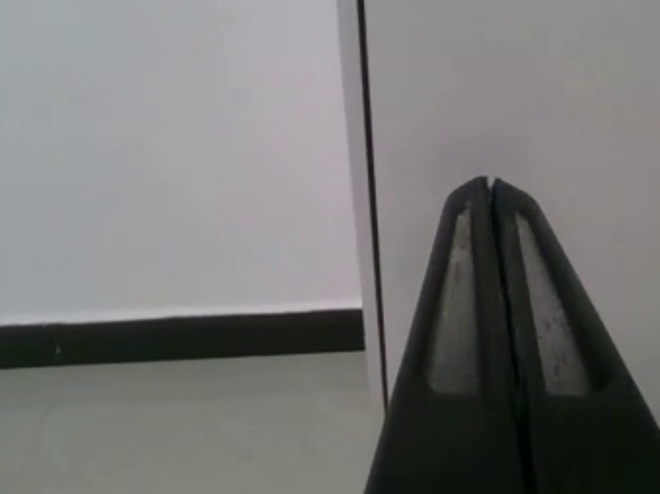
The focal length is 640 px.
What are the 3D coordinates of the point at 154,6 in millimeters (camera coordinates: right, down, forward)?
(-141, -198, 550)

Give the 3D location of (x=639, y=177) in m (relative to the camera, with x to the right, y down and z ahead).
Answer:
(0.164, -0.037, 0.318)

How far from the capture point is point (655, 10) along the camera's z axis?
262 mm

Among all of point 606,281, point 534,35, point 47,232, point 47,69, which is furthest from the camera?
point 47,232

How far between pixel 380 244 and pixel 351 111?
0.082 m

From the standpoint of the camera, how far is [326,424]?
0.718m

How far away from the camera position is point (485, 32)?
0.271m

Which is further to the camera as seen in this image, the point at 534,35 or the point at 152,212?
the point at 152,212

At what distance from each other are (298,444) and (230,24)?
1.407ft

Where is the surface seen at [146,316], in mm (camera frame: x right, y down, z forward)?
(-201, 77, 768)

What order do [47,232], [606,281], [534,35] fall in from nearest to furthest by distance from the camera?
[534,35] < [606,281] < [47,232]

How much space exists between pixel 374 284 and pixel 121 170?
381 mm

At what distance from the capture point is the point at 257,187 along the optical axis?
65.6 cm

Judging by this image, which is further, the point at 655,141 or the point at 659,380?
the point at 659,380

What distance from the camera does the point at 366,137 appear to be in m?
0.302

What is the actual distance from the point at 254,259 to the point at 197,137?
0.153 meters

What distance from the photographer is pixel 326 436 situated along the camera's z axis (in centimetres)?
70.8

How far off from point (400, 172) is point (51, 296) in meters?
0.564

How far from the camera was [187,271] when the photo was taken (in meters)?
0.728

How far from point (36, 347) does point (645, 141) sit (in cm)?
71.4

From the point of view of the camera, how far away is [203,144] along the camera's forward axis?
629mm

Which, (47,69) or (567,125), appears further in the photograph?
(47,69)

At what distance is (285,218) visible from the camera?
679 mm
